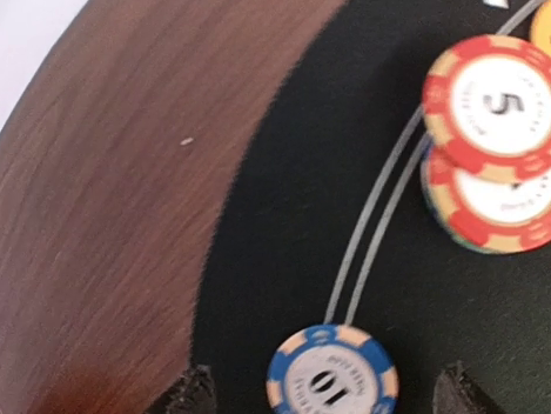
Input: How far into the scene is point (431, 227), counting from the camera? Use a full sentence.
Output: The scene depth at point (431, 227) is 4.2 inches.
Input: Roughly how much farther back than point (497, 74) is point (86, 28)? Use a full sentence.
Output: The additional distance from the camera to point (86, 28), beyond point (497, 74), is 4.2 inches.
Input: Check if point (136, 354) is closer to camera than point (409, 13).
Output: No.
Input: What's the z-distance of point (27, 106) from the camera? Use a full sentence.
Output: The depth of point (27, 106) is 8.0 inches.
